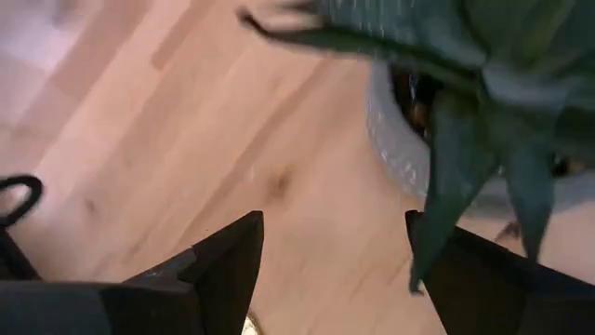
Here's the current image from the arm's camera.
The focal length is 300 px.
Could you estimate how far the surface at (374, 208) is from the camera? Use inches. ~6.1 inches.
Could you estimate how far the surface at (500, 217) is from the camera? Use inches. ~5.5 inches.
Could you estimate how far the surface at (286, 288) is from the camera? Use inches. ~6.3 inches.
